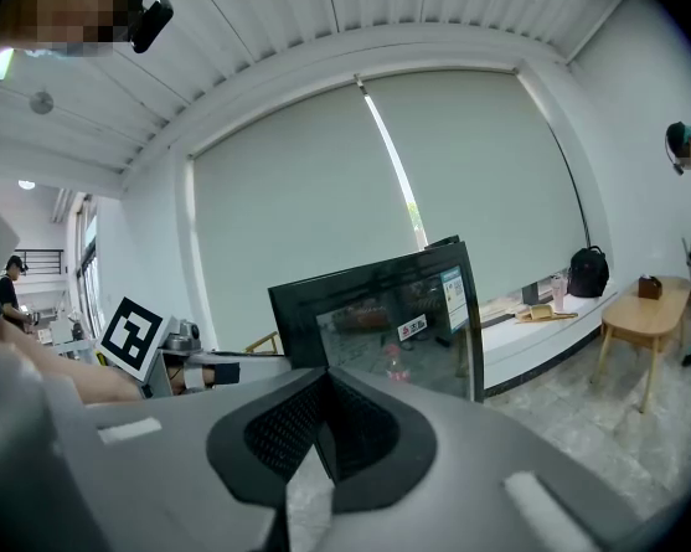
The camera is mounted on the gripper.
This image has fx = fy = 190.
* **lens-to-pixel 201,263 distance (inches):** 52.2
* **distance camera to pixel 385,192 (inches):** 46.1
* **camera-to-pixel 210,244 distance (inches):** 51.7
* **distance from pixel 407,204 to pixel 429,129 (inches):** 24.2
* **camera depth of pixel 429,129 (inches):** 43.2
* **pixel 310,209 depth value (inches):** 48.1
